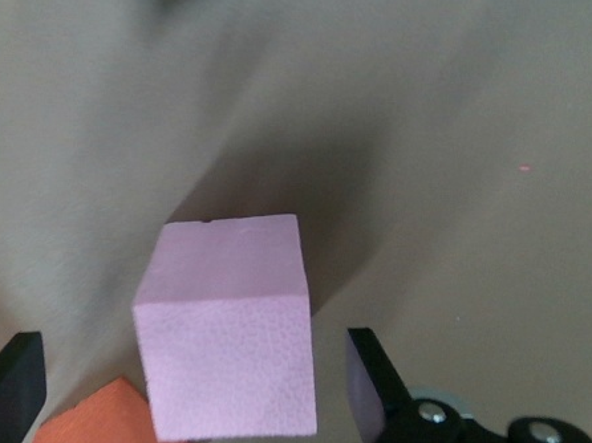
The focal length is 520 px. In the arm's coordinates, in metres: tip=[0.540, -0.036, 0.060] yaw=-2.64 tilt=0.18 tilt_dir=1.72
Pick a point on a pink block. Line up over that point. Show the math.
Pink block: at (222, 299)
Going straight down, the gripper lands at: (200, 313)
Error right in the picture ≈ 0.007 m
Error up in the picture ≈ 0.005 m
Picture right, in the arm's axes = (cos(yaw), sin(yaw)) = (cos(-2.64), sin(-2.64)) = (-0.877, -0.481)
Picture up, in the arm's axes = (-sin(yaw), cos(yaw)) = (0.481, -0.877)
Move = error right * picture right + error up * picture up = 0.007 * (-0.877, -0.481) + 0.005 * (0.481, -0.877) = (-0.004, -0.008) m
Target = tip + move = (0.540, -0.036) + (-0.004, -0.008) = (0.536, -0.044) m
Length of the move = sqrt((-0.004)^2 + (-0.008)^2) = 0.009 m
Lined up before the move (within 0.02 m)? 0.009 < 0.02, so yes
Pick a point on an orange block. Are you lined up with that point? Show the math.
Orange block: at (108, 431)
Going straight down, the gripper lands at: (200, 313)
Error right in the picture ≈ -0.048 m
Error up in the picture ≈ -0.083 m
Picture right, in the arm's axes = (cos(yaw), sin(yaw)) = (cos(-2.64), sin(-2.64)) = (-0.877, -0.481)
Picture up, in the arm's axes = (-sin(yaw), cos(yaw)) = (0.481, -0.877)
Move = error right * picture right + error up * picture up = -0.048 * (-0.877, -0.481) + (-0.083) * (0.481, -0.877) = (0.002, 0.096) m
Target = tip + move = (0.540, -0.036) + (0.002, 0.096) = (0.542, 0.060) m
Length of the move = sqrt(0.002^2 + 0.096^2) = 0.096 m
Lined up (within 0.02 m)? 0.096 >= 0.02, so no
